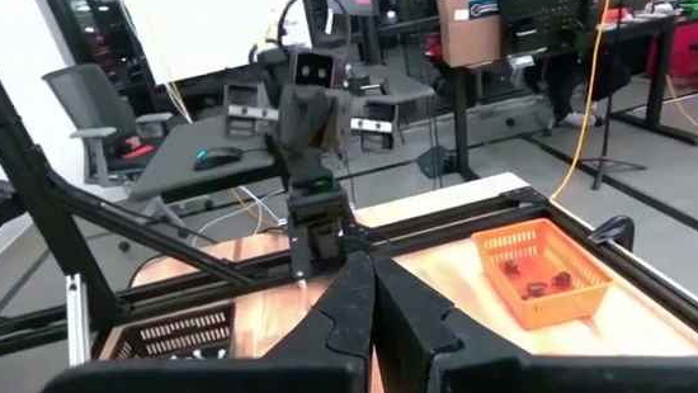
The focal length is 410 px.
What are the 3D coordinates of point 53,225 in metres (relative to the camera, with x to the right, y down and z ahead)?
(-0.403, 0.039, 0.543)

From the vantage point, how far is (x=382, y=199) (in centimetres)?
268.4

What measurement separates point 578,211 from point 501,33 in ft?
3.34

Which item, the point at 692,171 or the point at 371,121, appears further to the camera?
the point at 692,171

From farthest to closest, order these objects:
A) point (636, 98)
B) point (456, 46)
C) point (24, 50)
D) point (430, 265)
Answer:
1. point (636, 98)
2. point (24, 50)
3. point (456, 46)
4. point (430, 265)

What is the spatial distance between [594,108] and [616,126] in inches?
15.39

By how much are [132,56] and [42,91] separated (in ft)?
2.24

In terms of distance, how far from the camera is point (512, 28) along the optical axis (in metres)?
2.08

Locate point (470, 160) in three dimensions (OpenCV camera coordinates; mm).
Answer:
(863, -258, 2967)

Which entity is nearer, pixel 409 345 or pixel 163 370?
pixel 163 370

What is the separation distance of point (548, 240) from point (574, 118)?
282.7 cm

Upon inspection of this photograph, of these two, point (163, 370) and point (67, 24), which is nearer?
point (163, 370)

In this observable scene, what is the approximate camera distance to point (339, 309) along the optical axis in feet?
0.24

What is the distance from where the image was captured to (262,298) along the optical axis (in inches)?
24.99

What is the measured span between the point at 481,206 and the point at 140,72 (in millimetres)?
3207

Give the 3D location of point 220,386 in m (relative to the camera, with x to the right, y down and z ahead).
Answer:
(-0.011, 0.016, 0.034)

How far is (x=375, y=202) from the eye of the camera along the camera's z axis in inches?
104.93

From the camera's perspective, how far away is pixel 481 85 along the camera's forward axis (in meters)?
3.73

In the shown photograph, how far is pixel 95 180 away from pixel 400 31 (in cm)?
261.9

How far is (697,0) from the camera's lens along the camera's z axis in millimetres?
2558

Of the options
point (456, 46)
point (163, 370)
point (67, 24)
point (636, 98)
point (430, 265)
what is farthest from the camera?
point (636, 98)

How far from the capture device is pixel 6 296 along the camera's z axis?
242.3 centimetres

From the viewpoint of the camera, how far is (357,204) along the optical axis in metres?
2.68
